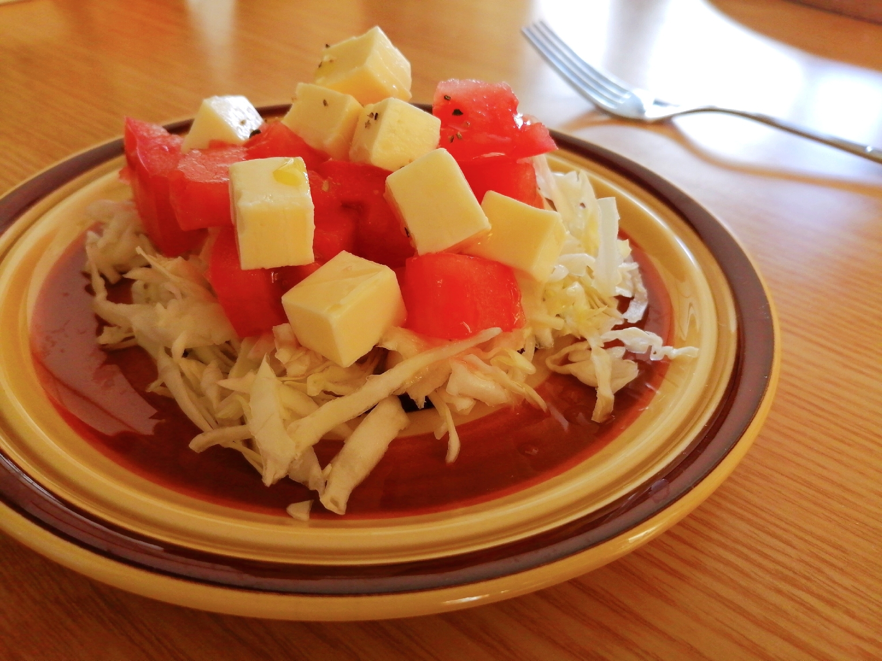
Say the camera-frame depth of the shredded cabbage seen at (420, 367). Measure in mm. About 173 millimetres.
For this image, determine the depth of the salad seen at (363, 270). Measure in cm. About 16.8 centimetres.
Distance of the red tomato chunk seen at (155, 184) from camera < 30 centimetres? Yes.
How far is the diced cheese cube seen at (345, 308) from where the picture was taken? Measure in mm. About 159 millimetres.
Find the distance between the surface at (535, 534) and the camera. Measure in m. About 0.139 metres.
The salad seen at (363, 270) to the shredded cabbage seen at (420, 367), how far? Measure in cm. About 2.3 centimetres.
